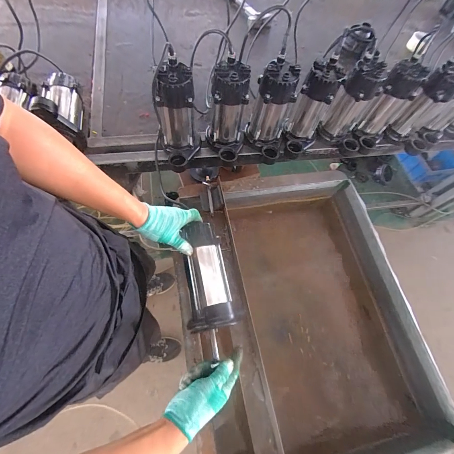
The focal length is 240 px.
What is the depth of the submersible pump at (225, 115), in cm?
66.5
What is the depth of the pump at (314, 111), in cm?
70.2
